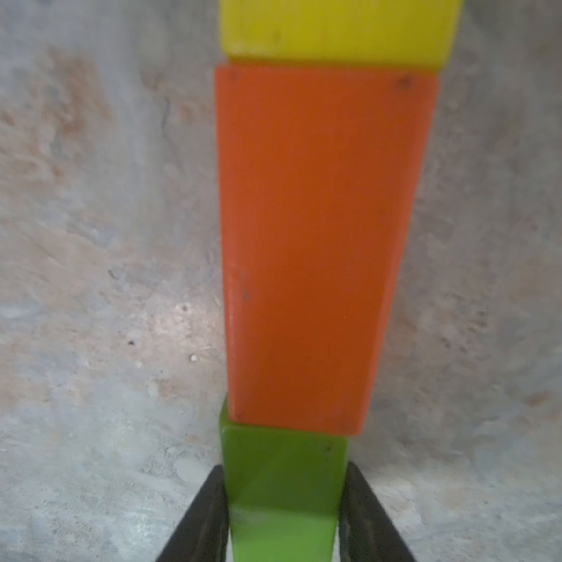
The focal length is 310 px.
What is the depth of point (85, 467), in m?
0.107
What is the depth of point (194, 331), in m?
0.079
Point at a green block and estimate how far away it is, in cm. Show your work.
Position in the image: (285, 467)
Edges: (225, 482), (343, 482)
Span in pixels = 343 - 225 = 118 px
Actual span: about 2.9 cm
Distance from the camera = focal length * actual span / span in pixels = 310 * 2.9 / 118 = 7.6 cm
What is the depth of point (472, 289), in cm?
6.9
